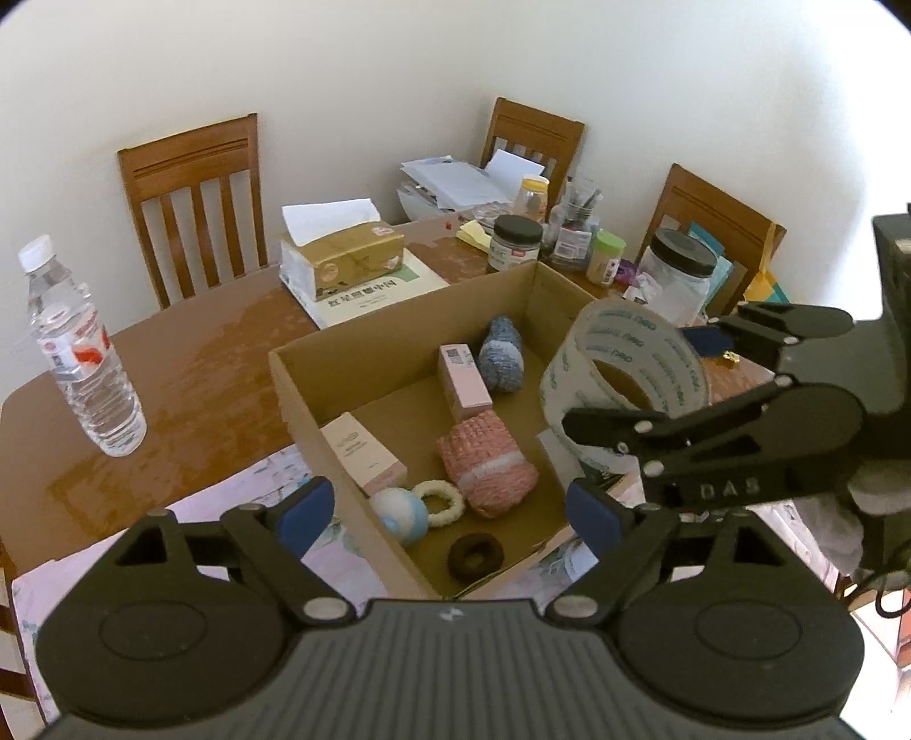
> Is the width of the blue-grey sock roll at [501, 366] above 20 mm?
yes
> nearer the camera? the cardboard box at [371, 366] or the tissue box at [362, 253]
cardboard box
